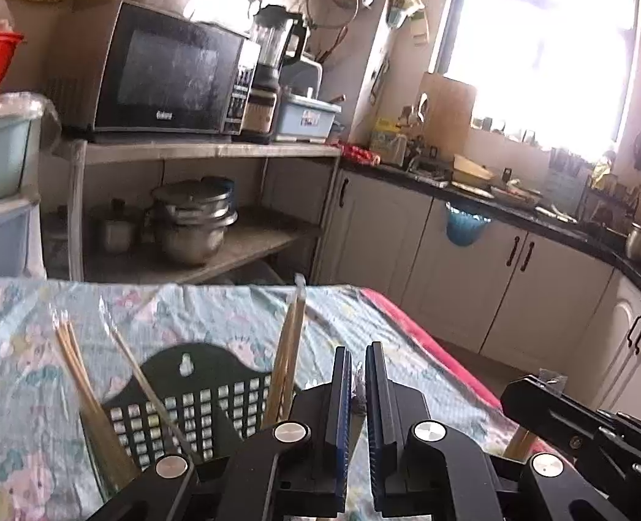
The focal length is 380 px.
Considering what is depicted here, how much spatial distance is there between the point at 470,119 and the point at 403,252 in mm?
876

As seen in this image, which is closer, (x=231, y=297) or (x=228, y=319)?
(x=228, y=319)

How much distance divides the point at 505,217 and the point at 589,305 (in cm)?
52.2

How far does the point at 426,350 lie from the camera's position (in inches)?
24.01

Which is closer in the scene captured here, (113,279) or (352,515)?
(352,515)

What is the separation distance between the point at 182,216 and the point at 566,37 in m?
2.143

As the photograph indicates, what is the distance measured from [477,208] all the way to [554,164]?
28.37 inches

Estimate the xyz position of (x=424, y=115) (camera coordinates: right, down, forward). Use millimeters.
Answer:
(504, -724, 1733)

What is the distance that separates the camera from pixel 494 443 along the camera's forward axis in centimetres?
40.0

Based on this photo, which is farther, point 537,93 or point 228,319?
point 537,93

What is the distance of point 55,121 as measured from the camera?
0.532 metres

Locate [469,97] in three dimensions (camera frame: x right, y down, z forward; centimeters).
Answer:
(78.6, -88.6, 179.1)

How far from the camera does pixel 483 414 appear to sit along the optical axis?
1.516ft

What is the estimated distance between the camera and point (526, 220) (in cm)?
130.5

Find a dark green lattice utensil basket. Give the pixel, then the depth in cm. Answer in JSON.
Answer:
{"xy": [193, 407], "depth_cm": 26.9}

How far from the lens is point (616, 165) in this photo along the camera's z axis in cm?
147.7

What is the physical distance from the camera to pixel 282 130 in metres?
1.253

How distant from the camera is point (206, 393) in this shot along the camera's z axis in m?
0.272
